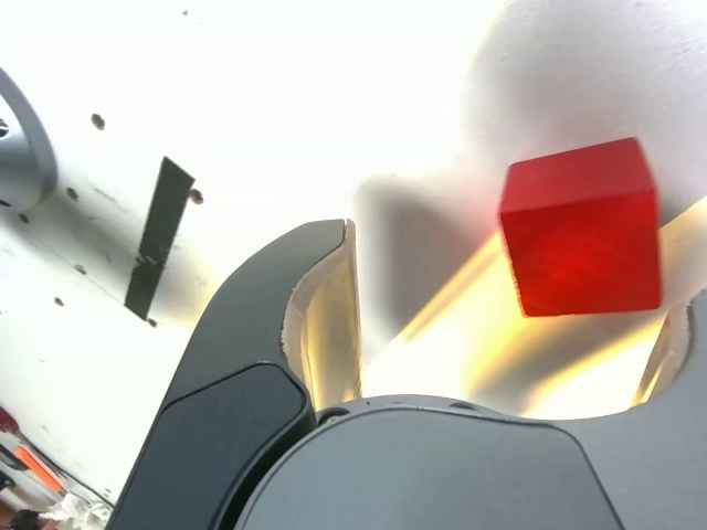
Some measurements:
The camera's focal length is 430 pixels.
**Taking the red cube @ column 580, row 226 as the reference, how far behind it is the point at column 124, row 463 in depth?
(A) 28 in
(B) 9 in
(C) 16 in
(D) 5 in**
C

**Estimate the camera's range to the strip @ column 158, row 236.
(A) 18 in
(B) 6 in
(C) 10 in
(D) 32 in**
C

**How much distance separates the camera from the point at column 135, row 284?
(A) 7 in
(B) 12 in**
B

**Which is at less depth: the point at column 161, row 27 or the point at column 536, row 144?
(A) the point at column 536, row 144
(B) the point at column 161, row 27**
A

